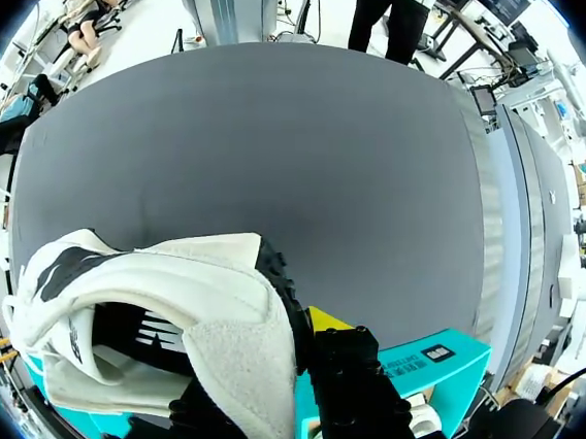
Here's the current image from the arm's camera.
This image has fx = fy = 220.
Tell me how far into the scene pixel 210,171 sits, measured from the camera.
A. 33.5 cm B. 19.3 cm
A
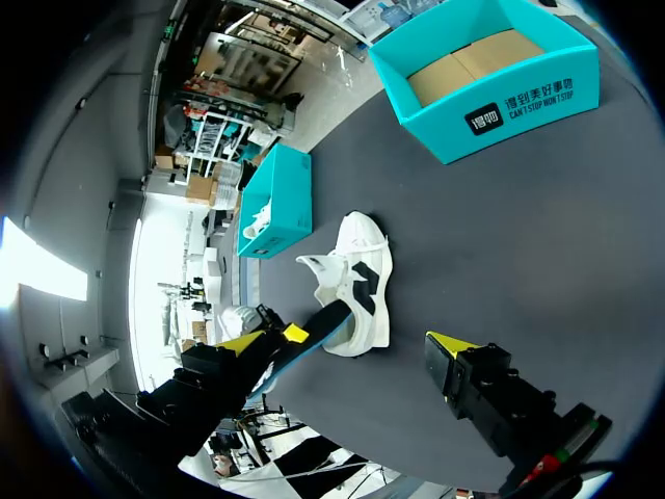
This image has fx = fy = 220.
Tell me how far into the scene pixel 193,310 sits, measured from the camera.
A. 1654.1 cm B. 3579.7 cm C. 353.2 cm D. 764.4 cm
C
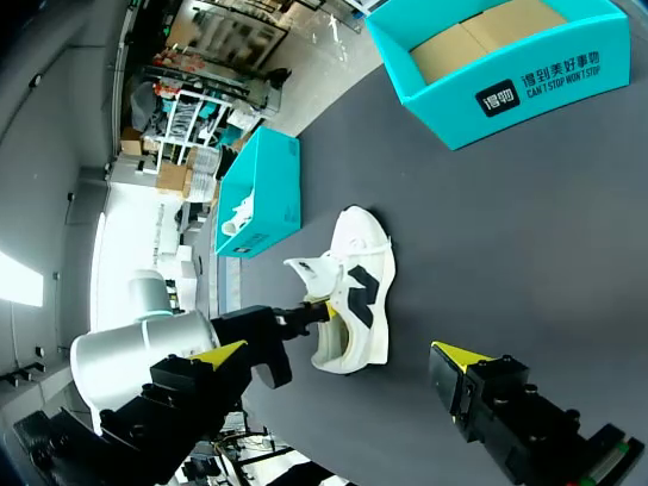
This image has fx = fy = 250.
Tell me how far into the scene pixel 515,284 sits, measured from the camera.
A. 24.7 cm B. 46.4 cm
A
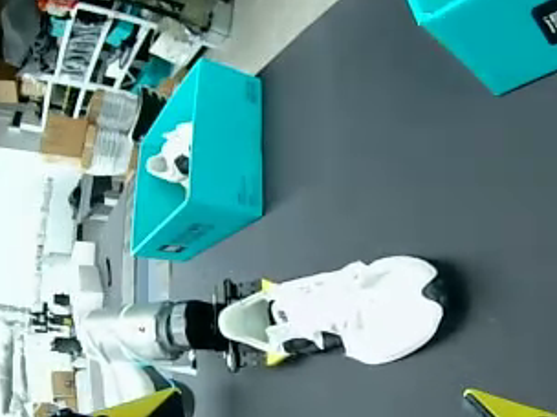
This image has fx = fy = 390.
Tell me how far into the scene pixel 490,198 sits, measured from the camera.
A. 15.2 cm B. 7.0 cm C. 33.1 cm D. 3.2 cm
C
